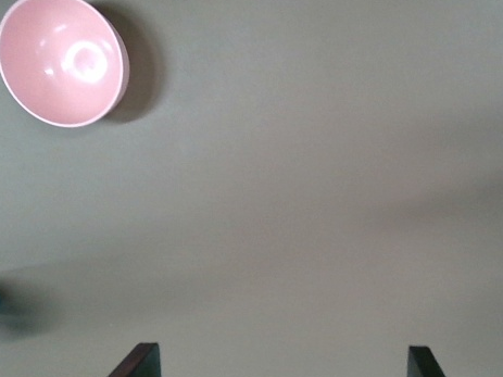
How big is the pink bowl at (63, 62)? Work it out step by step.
Real size ≈ 13.1 cm
Edges: (17, 101), (103, 16)
Size in pixels = √((103 - 17)² + (101 - 16)²) = 121 px
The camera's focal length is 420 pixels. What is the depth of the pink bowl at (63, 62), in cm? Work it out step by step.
Distance = focal length × real size / size in pixels = 420 × 13.1 / 121 = 45.5 cm
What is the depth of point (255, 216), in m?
0.531
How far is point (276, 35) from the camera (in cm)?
47.2
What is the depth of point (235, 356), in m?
0.589
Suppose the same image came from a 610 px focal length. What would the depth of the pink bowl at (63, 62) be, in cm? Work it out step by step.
Distance = focal length × real size / size in pixels = 610 × 13.1 / 121 = 66.0 cm
